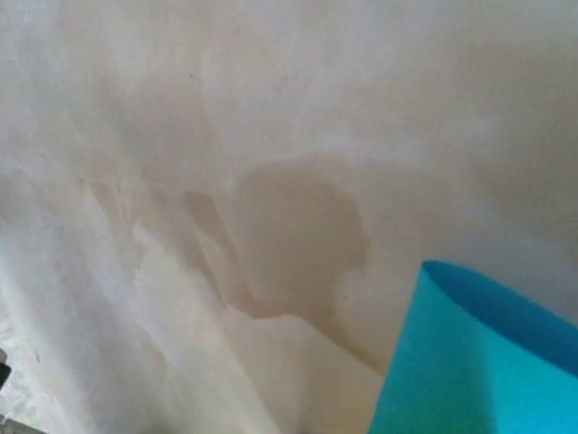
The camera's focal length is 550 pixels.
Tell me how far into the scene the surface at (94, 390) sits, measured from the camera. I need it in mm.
164 mm.
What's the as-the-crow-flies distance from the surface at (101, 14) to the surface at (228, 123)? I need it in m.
0.037 m.
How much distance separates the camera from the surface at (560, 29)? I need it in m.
0.046 m.
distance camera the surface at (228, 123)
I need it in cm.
8.1 cm.
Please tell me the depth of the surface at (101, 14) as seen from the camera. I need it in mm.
99 mm.
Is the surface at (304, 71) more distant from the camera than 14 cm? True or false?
False.
